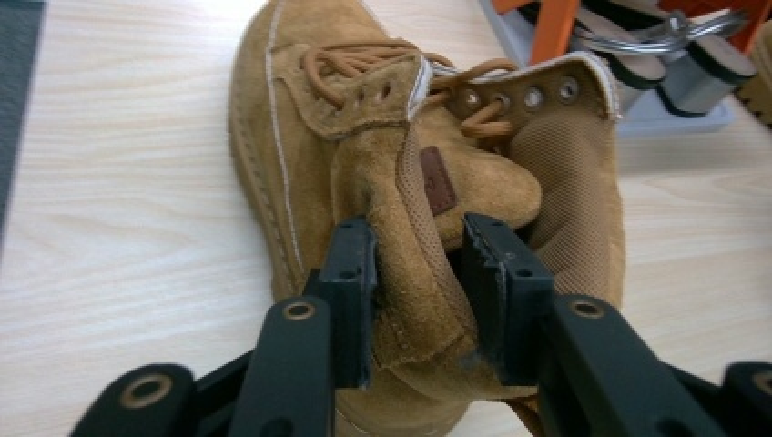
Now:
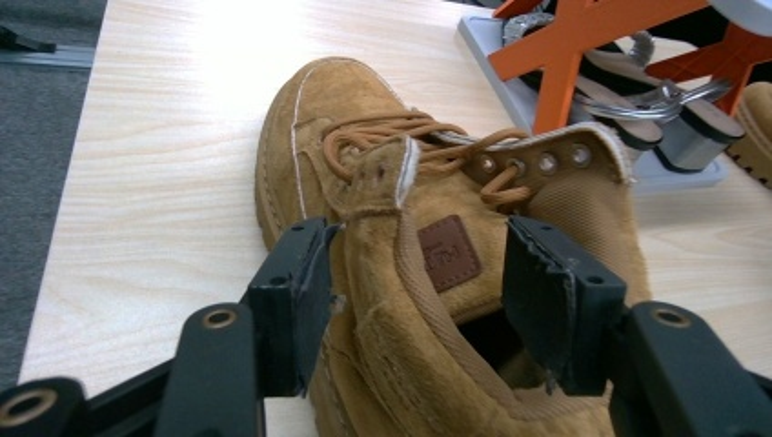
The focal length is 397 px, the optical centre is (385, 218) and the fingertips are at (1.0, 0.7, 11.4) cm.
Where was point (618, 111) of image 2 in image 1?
[619, 46]
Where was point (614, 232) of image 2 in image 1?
[594, 170]
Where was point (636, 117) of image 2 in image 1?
[637, 51]
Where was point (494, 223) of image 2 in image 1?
[473, 156]
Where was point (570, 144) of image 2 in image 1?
[559, 77]
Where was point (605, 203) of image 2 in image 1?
[588, 139]
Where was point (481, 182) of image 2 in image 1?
[463, 118]
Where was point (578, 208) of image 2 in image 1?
[560, 144]
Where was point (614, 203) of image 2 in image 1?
[598, 139]
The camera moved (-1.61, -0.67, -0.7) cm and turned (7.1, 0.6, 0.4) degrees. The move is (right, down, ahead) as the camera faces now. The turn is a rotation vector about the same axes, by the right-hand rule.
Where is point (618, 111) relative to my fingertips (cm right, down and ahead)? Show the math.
In image 1: (619, 46)
Lens distortion: small, but there's too little parallax to triangulate reliably
Estimated depth ≈ 30.0 cm
Right of the camera = (x - centre x) × depth / focal length = (618 - 385) × 30.0 / 397 = 17.6 cm
Down from the camera = (y - centre y) × depth / focal length = (111 - 218) × 30.0 / 397 = -8.1 cm
Offset = (right, down, depth) - fingertips = (17.6, -8.1, 30.0) - (1.0, 0.7, 11.4) = (16.6, -8.8, 18.6) cm
Between the fingers? no
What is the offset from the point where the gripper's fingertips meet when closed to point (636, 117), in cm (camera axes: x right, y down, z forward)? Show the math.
In image 1: (637, 51)
Lens distortion: small
Without the rotation = (637, 51) rotated by (-7.1, -0.6, -0.4) degrees = (620, 106)
Parallax in x = 620 - 636 = -16 px
Pixels from centre = 620 - 385 = 235 px
Depth = (focal length × move right - pixels from centre × move ahead) / parallax = (397 × (-1.61) - 235 × (-0.7)) / (-16) = (-639.17 - (-164.5)) / (-16) = -474.67 / (-16) = 29.7 cm
Right of the camera ≈ 19.0 cm
Down from the camera ≈ -7.7 cm
Offset = (right, down, depth) - fingertips = (19.0, -7.7, 29.7) - (1.0, 0.7, 11.4) = (18.0, -8.4, 18.3) cm
Between the fingers? no
